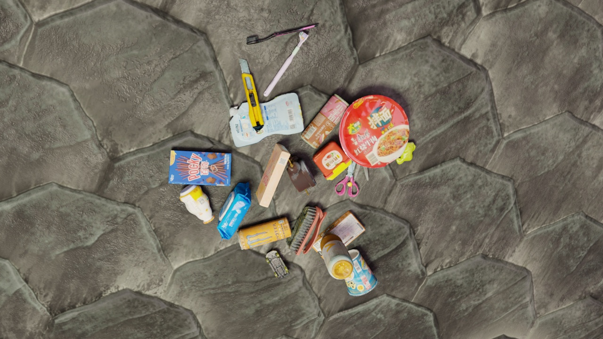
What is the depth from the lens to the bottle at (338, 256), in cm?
116.4
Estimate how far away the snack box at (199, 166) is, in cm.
112.8
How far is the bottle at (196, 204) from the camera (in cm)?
115.3
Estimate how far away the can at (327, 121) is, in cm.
114.9
